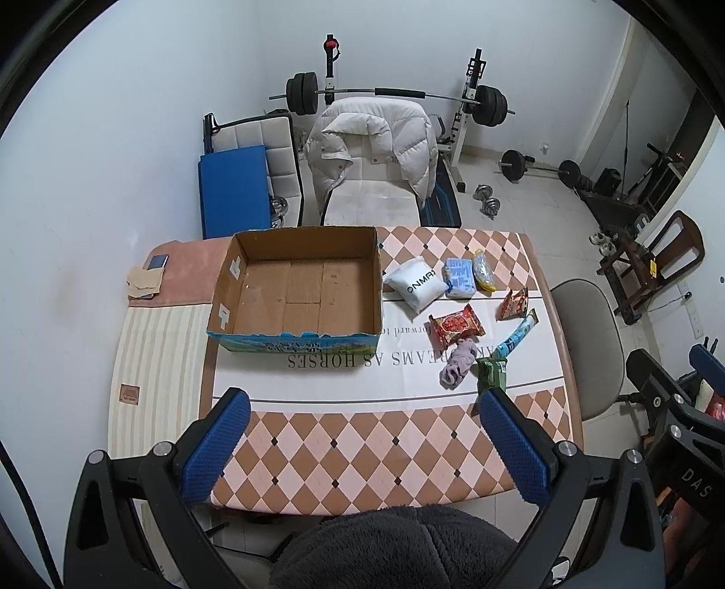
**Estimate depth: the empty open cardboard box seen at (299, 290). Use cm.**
About 63.8 centimetres.

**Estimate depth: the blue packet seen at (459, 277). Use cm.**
About 63.5 centimetres.

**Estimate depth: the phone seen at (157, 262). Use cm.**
About 68.2 centimetres.

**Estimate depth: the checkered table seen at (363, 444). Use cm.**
About 49.2 centimetres.

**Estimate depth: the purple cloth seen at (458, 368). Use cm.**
About 52.3 centimetres.

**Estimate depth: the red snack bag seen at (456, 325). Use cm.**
About 57.7 centimetres.

